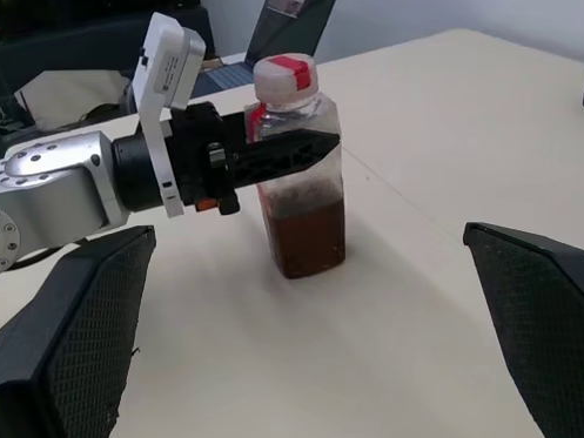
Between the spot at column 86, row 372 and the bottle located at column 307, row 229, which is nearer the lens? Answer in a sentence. Of the bottle located at column 307, row 229 and the spot at column 86, row 372, the one in front from the camera's view is the spot at column 86, row 372.
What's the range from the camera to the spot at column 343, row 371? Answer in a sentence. The camera sees the spot at column 343, row 371 at a depth of 290 mm.
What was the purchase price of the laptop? The purchase price cannot be determined from the photo.
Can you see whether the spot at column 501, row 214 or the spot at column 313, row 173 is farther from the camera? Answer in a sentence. Depth comparison of the spot at column 501, row 214 and the spot at column 313, row 173: the farther is the spot at column 501, row 214.
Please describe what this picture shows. A robotic arm with a black gripper is holding a clear container of reddish-brown contents over a pale tabletop, with an open laptop in the background and dark gripper fingers at the edges of the view.
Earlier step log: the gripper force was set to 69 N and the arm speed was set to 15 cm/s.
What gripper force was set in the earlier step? The gripper force was set to 69 N.
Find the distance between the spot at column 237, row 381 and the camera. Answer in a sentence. Measured from the camera, the spot at column 237, row 381 is 291 mm away.
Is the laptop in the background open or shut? The laptop is open.
